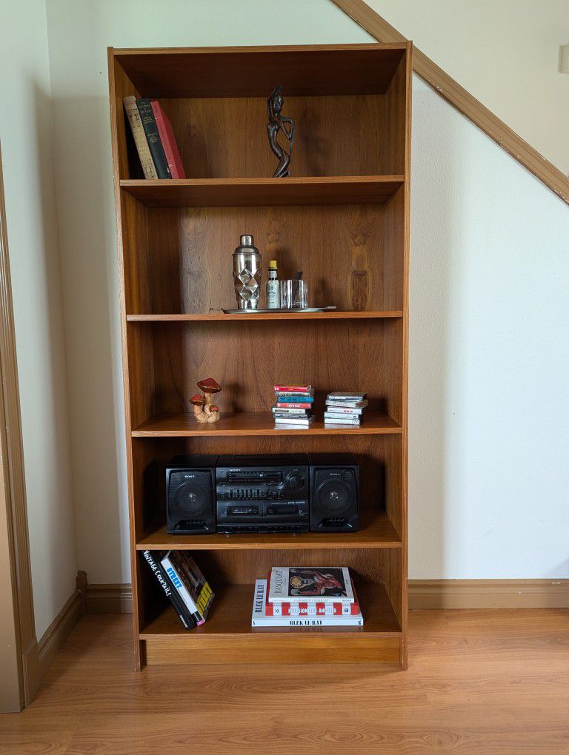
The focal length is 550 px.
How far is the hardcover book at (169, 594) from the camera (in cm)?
194.7
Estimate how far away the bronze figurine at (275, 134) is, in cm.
187.5
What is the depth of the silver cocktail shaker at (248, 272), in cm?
195.4
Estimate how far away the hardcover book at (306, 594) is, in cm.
198.0
